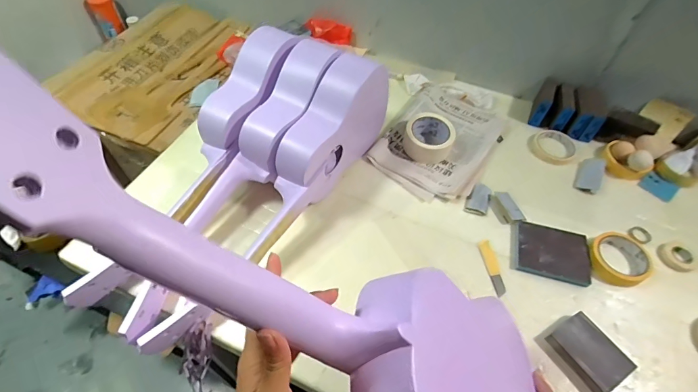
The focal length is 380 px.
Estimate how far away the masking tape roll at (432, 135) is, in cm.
77.6
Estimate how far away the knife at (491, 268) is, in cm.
63.7
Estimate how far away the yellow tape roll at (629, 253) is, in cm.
61.9
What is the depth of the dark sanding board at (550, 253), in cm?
64.0
